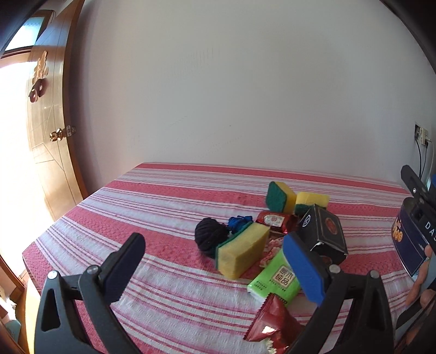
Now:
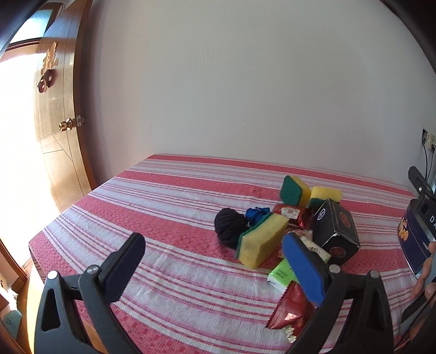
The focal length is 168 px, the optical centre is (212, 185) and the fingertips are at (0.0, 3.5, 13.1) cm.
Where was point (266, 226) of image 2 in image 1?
[245, 236]
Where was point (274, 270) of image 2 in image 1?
[253, 281]
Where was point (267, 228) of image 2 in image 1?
[246, 239]
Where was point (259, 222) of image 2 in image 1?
[238, 232]
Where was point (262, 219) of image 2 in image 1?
[241, 229]
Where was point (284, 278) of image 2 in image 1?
[263, 290]
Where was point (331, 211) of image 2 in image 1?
[315, 218]
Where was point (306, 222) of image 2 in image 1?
[291, 229]
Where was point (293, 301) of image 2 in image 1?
[271, 314]
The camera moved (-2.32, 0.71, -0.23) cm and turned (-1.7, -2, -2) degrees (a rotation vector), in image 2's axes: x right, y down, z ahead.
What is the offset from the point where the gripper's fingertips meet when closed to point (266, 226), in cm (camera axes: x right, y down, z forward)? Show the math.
In image 1: (245, 236)
Lens distortion: too large to triangulate
Depth by eye ≈ 19.5 cm
Right of the camera ≈ 6.6 cm
Down from the camera ≈ 5.0 cm
Offset = (right, down, depth) - fingertips = (6.6, 5.0, 19.5) - (0.0, 3.5, 13.1) = (6.6, 1.5, 6.4) cm
Between the fingers? no
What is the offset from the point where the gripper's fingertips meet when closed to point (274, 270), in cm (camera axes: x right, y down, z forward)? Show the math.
In image 1: (253, 281)
Lens distortion: too large to triangulate
Depth by eye ≈ 16.3 cm
Right of the camera ≈ 7.0 cm
Down from the camera ≈ 9.6 cm
Offset = (right, down, depth) - fingertips = (7.0, 9.6, 16.3) - (0.0, 3.5, 13.1) = (7.0, 6.1, 3.2) cm
Between the fingers? no
